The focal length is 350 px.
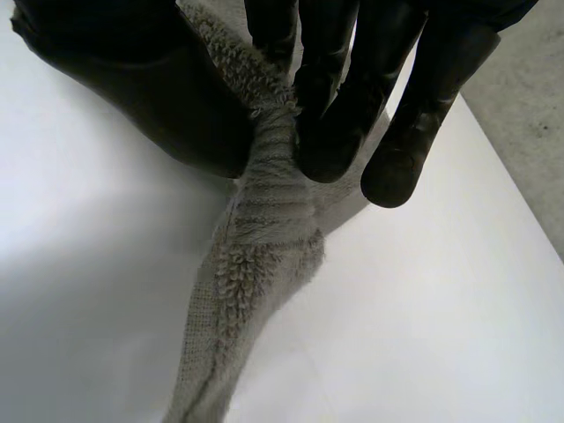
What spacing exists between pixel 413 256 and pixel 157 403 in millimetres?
258

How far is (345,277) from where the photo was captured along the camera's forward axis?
27.4cm

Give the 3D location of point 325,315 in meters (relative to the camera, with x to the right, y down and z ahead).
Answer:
(0.033, 0.077, 0.248)

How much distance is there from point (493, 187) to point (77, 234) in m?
0.555

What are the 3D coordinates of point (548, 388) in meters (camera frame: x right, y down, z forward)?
(0.294, 0.196, 0.376)

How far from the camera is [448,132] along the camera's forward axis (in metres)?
0.517

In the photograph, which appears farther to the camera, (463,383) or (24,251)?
(463,383)

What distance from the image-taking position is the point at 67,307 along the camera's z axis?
0.543ft

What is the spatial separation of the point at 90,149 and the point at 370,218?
234 mm

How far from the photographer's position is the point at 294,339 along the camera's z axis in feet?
0.742

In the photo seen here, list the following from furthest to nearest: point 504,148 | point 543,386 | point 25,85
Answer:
point 504,148 > point 543,386 > point 25,85

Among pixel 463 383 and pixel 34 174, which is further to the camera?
pixel 463 383

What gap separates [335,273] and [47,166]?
202 millimetres

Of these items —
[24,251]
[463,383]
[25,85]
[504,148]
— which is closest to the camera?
[24,251]

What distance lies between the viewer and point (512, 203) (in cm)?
54.5

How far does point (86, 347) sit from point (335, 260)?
17.8 centimetres

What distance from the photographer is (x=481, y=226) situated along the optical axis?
1.467 ft

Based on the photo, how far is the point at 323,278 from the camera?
261 mm

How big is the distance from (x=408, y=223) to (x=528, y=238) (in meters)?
0.300

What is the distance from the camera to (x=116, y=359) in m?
0.168

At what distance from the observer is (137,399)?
16.5 centimetres

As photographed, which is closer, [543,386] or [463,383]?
[463,383]

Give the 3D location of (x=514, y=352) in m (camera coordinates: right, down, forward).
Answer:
(0.252, 0.154, 0.368)
